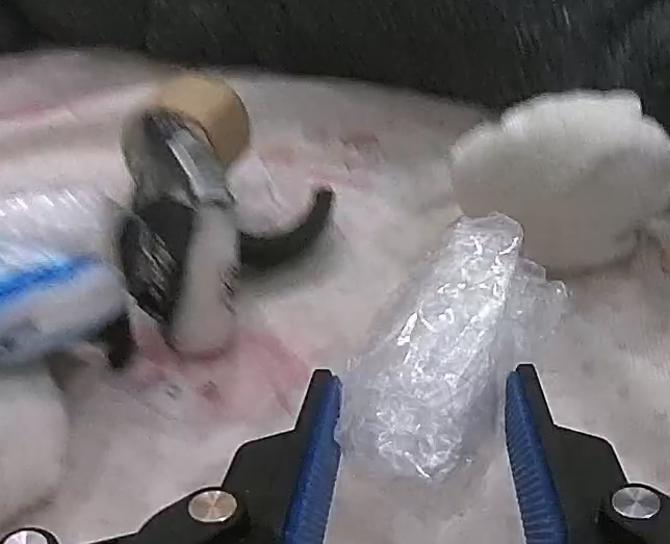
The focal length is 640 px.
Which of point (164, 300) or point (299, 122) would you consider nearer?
point (164, 300)

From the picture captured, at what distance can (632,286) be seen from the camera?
18.4cm

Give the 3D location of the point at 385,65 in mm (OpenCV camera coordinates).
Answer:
(20, -87, 259)

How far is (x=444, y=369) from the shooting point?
117 mm

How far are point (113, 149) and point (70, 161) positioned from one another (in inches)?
0.88

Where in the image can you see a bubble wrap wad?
(441, 350)

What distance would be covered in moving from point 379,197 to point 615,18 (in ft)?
0.370

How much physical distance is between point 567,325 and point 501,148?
56mm

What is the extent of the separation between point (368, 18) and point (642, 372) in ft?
0.563

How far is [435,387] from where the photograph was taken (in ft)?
0.376

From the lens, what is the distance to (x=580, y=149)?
16.3 cm

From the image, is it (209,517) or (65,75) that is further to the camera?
(65,75)

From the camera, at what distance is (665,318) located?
17.5cm

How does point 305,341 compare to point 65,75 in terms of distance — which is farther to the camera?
point 65,75

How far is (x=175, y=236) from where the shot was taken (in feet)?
0.567

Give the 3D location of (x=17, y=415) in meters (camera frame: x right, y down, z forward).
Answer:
(-0.087, 0.040, 0.157)

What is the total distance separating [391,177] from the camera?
24.1 centimetres

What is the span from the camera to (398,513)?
0.154 meters
